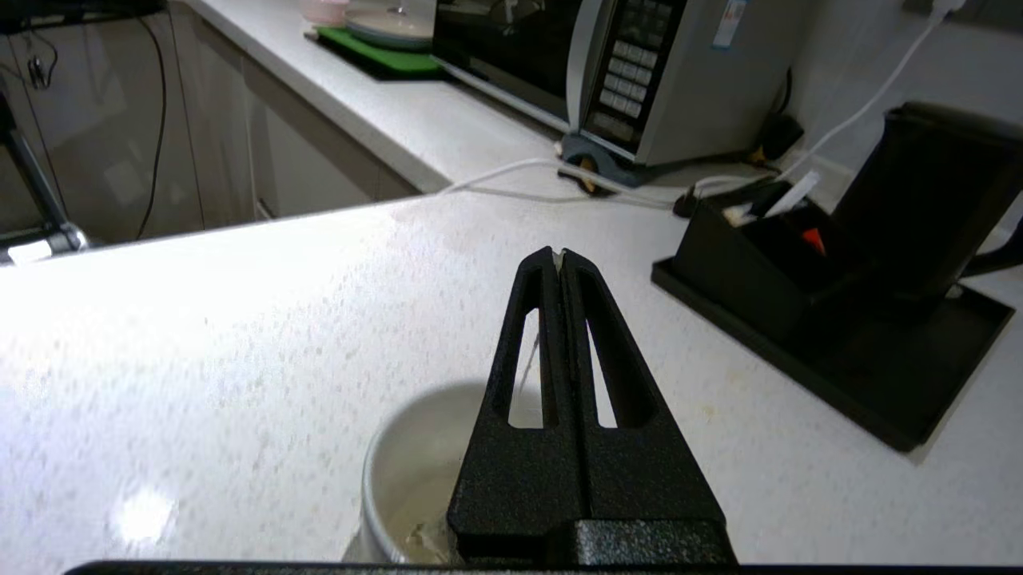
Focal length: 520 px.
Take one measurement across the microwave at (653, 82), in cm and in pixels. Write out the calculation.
True size ≈ 49.6 cm
Endpoints: (465, 82), (783, 82)
Size in the image = 783 - 465 = 318 px
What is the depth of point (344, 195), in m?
0.87
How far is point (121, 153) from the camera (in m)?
1.33
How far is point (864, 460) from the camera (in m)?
0.36
